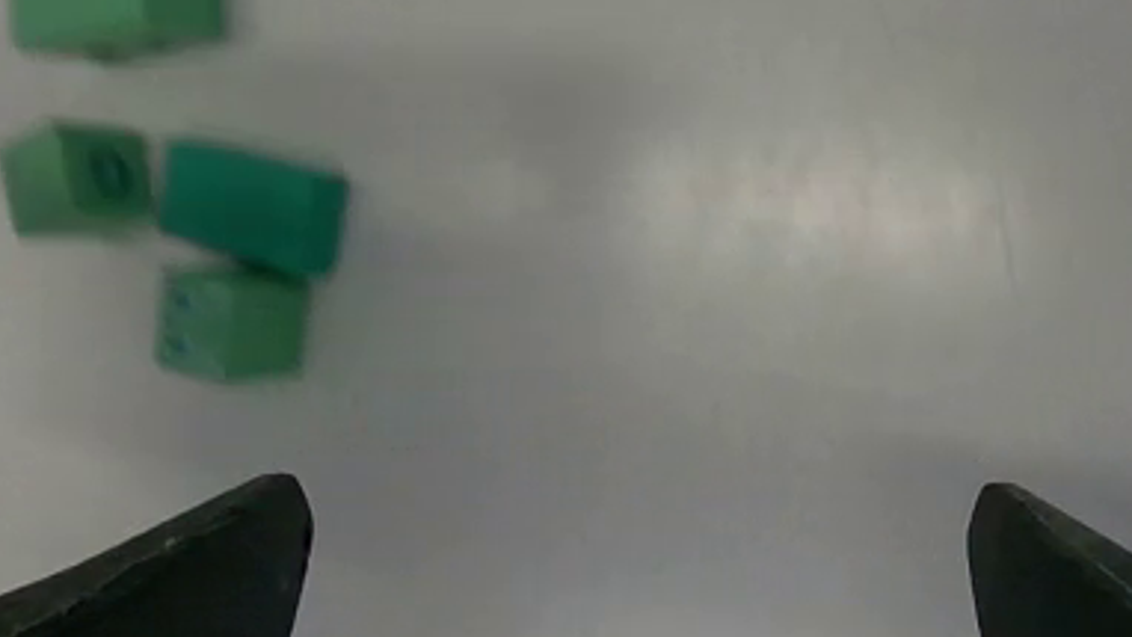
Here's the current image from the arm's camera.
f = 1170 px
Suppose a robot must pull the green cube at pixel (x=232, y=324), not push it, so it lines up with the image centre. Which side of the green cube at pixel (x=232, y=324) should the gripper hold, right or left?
Right.
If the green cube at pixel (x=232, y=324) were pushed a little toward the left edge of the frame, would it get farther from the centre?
Yes.
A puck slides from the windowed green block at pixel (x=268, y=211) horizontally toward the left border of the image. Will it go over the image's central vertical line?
No.
